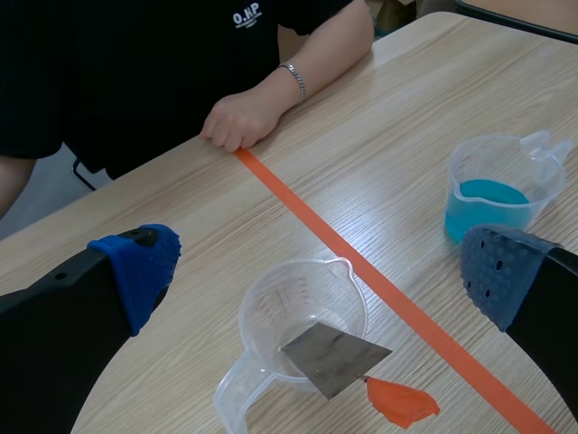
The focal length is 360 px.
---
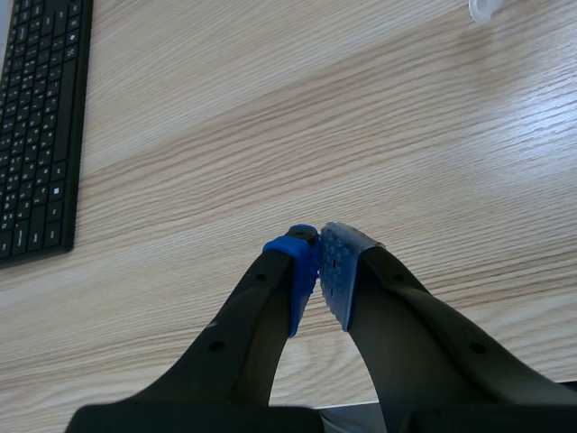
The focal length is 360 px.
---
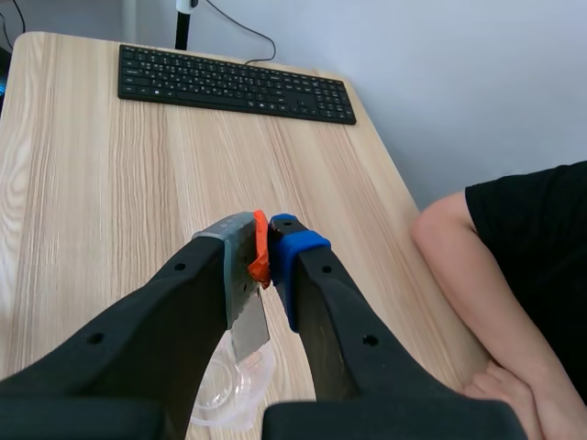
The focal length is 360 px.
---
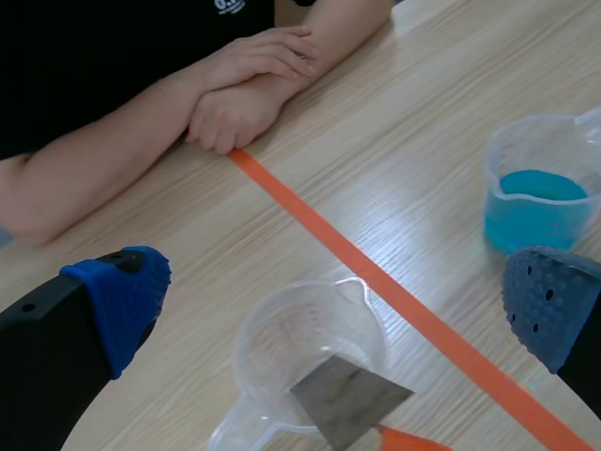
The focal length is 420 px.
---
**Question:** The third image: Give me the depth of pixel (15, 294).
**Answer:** Roughly 345 mm

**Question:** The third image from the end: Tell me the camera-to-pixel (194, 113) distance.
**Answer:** Roughly 273 mm

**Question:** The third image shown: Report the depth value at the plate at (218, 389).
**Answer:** Roughly 358 mm

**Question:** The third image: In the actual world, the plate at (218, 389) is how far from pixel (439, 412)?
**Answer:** Roughly 360 mm

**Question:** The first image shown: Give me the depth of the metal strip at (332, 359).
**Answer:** Roughly 235 mm

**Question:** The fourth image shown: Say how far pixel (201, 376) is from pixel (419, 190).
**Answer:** Roughly 266 mm

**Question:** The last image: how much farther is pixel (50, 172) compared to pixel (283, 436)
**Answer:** Roughly 150 mm

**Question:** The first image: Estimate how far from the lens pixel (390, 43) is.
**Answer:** Roughly 653 mm

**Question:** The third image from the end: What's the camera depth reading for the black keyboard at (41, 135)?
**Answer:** Roughly 330 mm

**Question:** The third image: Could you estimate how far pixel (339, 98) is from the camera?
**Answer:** Roughly 704 mm

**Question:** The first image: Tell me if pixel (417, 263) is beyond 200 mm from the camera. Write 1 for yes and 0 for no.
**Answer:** 1

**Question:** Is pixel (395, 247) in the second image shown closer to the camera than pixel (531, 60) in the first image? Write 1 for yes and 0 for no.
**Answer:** 1

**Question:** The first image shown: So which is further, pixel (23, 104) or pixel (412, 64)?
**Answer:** Pixel (412, 64)

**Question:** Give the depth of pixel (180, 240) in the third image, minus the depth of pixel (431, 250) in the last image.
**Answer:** 65 mm

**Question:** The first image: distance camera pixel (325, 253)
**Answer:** Roughly 390 mm

